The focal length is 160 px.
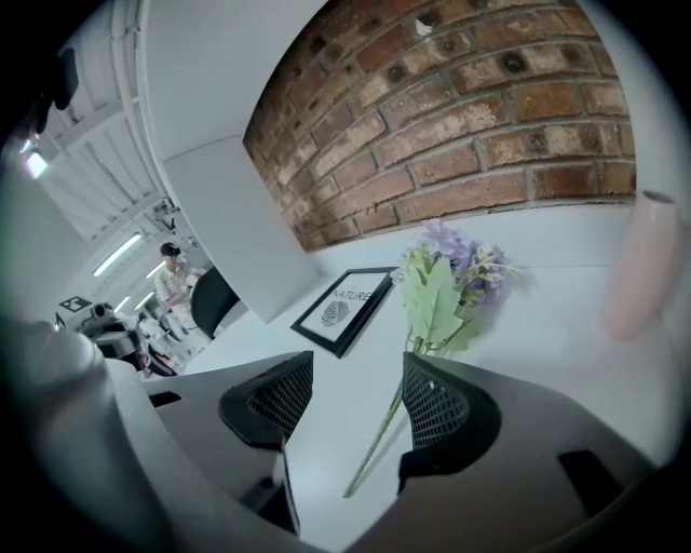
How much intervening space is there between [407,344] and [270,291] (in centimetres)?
37.5

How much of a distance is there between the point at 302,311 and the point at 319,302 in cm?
5.3

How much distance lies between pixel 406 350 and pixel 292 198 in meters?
0.543

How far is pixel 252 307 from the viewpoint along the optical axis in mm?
377

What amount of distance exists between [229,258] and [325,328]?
29.7cm

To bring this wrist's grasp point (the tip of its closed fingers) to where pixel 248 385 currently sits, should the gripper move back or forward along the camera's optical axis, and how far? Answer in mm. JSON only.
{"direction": "back", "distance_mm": 59}

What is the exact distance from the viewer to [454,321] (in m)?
0.119

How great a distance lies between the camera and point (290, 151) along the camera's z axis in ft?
1.220

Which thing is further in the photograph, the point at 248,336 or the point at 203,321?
the point at 203,321

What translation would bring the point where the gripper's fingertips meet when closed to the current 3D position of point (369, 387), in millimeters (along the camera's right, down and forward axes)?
(24, 67, 49)

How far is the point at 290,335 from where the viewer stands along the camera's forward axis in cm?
30.8

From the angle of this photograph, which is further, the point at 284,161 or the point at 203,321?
the point at 203,321

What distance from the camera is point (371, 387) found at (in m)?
0.155

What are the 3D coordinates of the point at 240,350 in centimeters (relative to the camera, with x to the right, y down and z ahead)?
(-29.4, 19.4, 35.1)

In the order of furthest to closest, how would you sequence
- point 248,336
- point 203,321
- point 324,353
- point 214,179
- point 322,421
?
point 203,321 > point 248,336 > point 214,179 > point 324,353 > point 322,421

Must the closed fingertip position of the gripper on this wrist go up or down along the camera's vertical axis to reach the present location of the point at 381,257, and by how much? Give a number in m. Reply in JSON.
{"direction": "up", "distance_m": 0.090}

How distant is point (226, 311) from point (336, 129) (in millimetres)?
758

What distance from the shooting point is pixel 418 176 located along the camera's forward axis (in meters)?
0.254

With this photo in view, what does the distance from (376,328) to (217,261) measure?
0.383 metres

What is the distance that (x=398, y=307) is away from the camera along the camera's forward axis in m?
0.236

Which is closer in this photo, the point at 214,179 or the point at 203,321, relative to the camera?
the point at 214,179

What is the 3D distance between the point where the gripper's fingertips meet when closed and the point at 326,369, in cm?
12.4

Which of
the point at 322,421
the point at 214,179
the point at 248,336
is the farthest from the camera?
the point at 248,336

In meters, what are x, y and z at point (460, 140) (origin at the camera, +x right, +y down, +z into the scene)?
(0.160, -0.202, 0.178)

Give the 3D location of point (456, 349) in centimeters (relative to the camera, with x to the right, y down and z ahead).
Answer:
(10.5, 7.6, 14.4)

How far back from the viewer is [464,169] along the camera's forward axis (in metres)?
0.201

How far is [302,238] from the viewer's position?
1.999 feet
